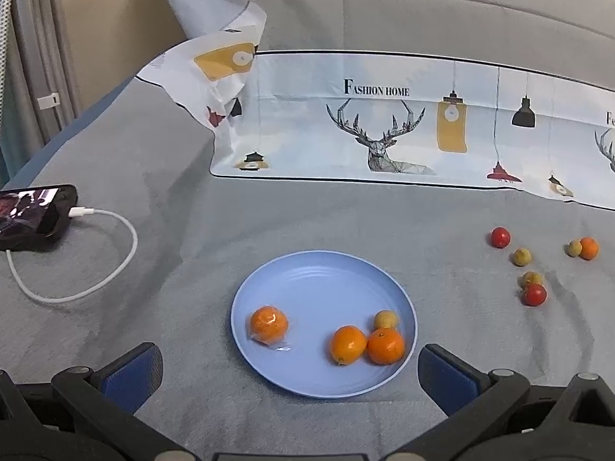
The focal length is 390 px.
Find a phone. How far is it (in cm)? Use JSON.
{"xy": [33, 217], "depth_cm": 28.3}
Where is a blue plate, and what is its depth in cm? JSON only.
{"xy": [323, 291], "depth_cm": 45.8}
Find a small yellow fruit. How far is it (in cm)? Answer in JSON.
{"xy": [384, 319], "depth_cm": 41.0}
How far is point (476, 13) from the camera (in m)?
0.592
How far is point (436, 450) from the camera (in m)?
0.063
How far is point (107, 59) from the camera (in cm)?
85.9
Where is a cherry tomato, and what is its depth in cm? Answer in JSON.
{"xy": [499, 238], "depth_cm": 52.6}
